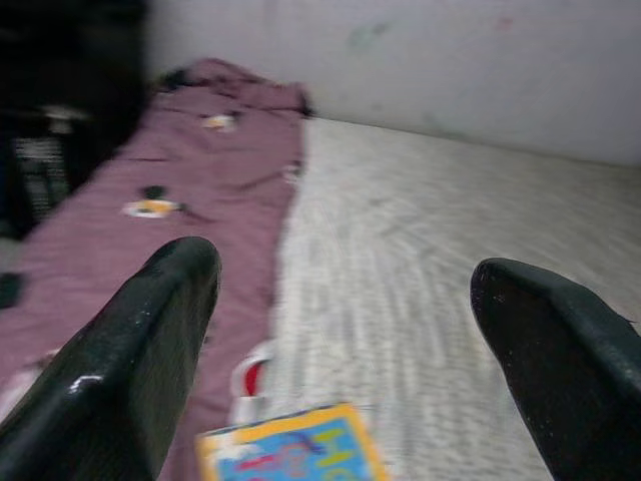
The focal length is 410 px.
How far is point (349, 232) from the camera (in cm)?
84.4
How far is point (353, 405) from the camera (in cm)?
51.4
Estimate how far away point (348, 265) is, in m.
0.75
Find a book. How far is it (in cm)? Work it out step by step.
Location: (291, 448)
Edge pixels: (199, 441), (373, 441)
Size in the image = 373 - 199 = 174 px
Real size ≈ 19.6 cm
Distance = focal length × real size / size in the image = 410 × 19.6 / 174 = 46.2 cm
